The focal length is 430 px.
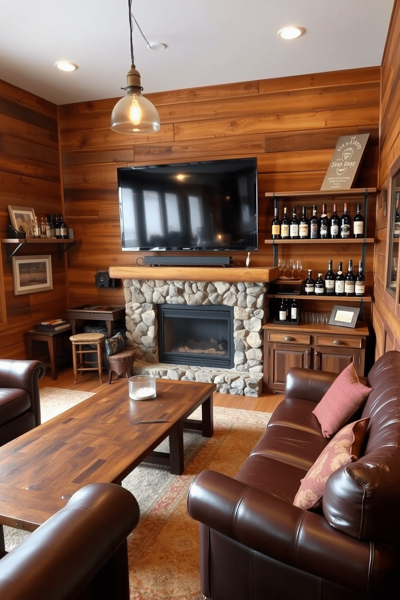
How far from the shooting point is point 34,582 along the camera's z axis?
1.01 m

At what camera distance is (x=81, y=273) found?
510cm

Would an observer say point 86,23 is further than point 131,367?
No

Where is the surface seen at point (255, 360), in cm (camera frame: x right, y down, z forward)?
(54, 59, 417)

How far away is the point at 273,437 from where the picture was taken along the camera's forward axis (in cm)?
220

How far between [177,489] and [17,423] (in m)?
1.22

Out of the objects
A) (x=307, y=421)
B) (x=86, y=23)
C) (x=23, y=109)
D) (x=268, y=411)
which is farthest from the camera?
(x=23, y=109)

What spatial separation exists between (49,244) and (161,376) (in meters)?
1.99

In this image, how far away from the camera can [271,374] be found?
4086mm

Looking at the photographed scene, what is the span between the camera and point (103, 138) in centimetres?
478

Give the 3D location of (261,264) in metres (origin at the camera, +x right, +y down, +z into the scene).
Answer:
(0.63, -0.36, 4.39)

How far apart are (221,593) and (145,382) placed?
1.38 m

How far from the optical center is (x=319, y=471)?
1.52 meters

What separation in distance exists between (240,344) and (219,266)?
2.64 ft

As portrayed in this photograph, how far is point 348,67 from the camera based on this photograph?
3.85 m

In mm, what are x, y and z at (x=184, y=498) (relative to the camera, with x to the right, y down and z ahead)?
(-86, 1127, 2420)

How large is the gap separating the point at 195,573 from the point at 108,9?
3353 millimetres

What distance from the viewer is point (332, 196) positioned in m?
3.97

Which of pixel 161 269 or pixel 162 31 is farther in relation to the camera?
pixel 161 269

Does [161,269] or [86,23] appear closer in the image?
[86,23]

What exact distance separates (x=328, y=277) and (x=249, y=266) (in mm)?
808

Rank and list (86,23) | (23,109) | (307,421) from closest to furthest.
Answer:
(307,421), (86,23), (23,109)

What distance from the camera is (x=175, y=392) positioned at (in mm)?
2916
